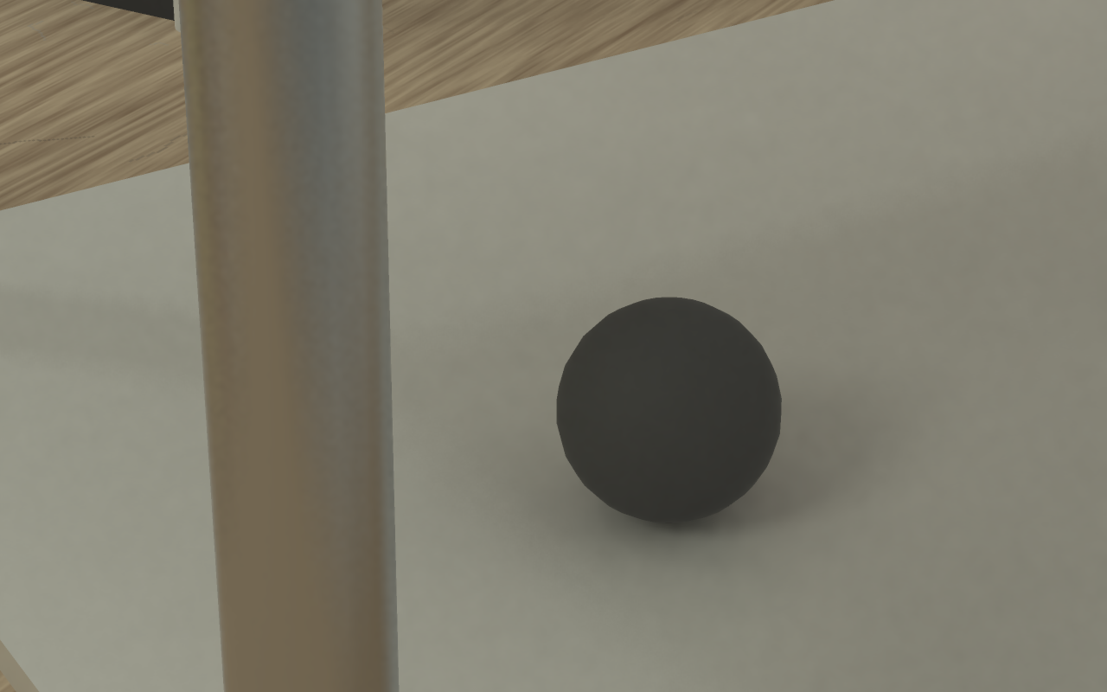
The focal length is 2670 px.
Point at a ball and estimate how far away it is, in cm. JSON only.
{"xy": [668, 410], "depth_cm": 45.1}
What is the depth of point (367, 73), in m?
0.280
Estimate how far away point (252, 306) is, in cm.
28.8
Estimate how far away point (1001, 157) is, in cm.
60.6
